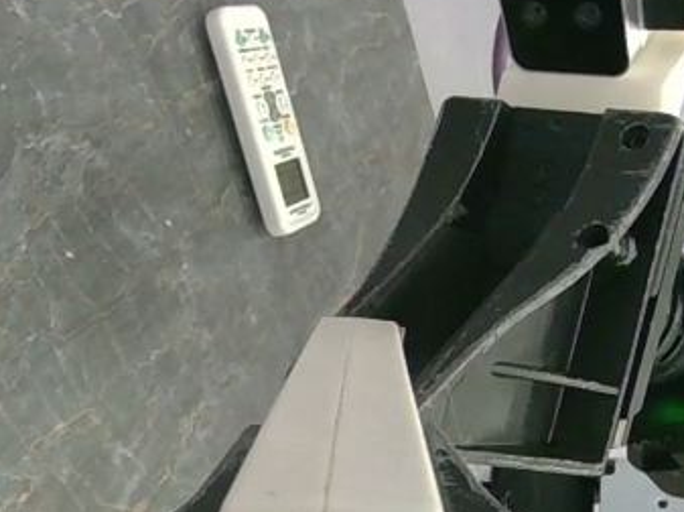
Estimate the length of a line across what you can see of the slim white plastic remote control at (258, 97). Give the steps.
Actual size ≈ 13.0 cm
Edges: (232, 7), (297, 230)
Apparent size = √((297 - 232)² + (230 - 7)²) = 232 px
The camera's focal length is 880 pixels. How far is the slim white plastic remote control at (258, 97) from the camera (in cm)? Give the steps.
Distance from the camera = focal length × actual size / apparent size = 880 × 13.0 / 232 = 49.3 cm
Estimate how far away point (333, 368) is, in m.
0.13
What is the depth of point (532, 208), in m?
0.26
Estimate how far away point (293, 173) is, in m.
0.52
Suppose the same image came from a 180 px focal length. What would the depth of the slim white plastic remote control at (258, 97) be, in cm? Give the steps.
Distance from the camera = focal length × actual size / apparent size = 180 × 13.0 / 232 = 10.1 cm
